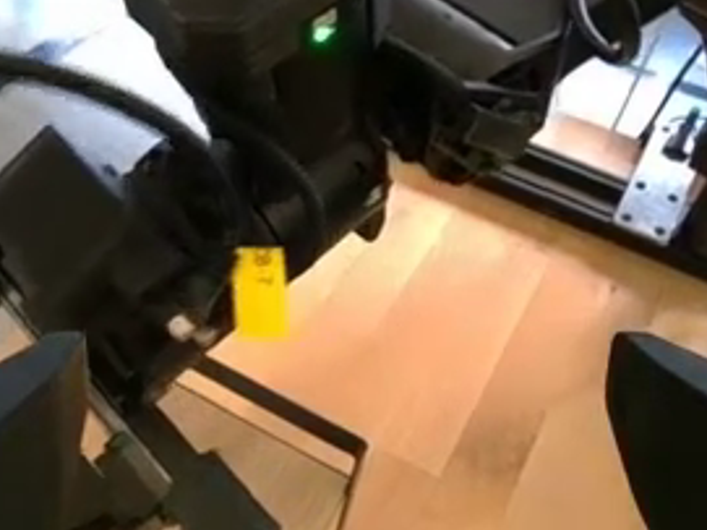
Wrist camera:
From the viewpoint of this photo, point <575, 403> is 66.4 centimetres away.
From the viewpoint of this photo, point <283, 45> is 23.0 centimetres away.
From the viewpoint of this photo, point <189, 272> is 21.9 centimetres away.
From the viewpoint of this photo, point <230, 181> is 25.7 centimetres away.
